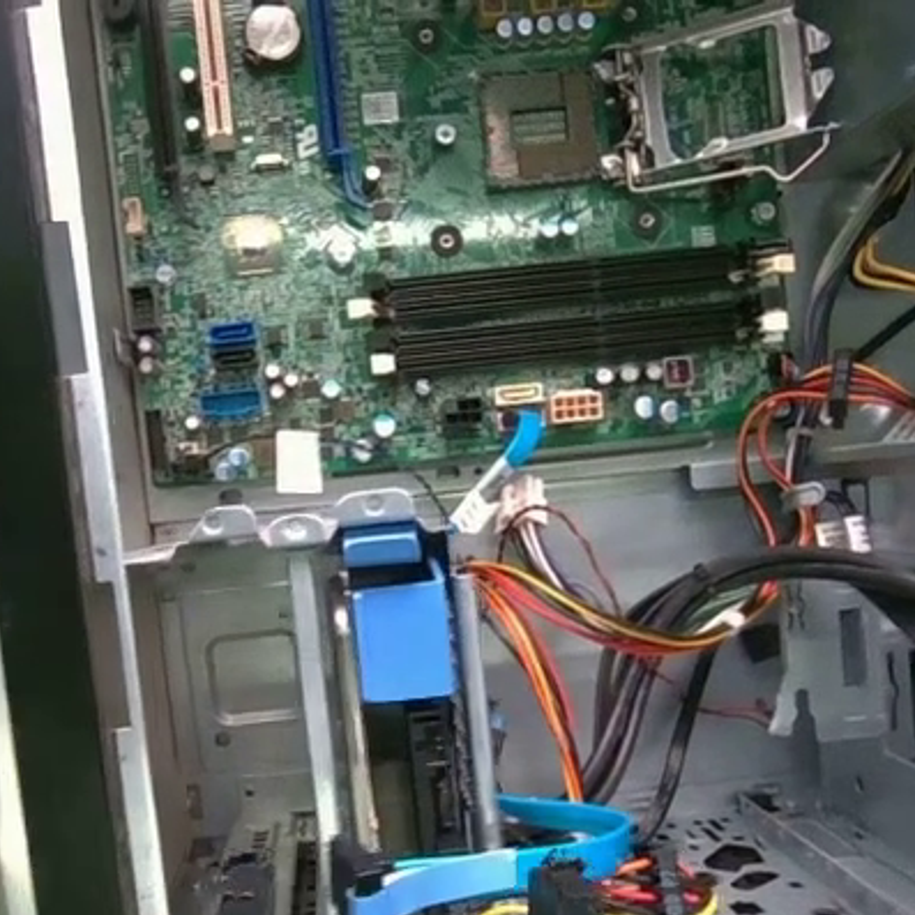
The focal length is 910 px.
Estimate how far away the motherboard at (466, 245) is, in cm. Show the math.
True span ≈ 24.5 cm
Edge pixels: (125, 245), (780, 245)
Span in pixels = 780 - 125 = 655 px
Distance = focal length * true span / span in pixels = 910 * 24.5 / 655 = 34.0 cm
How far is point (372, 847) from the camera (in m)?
0.22
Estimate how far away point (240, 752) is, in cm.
37.2
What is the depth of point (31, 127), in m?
0.19
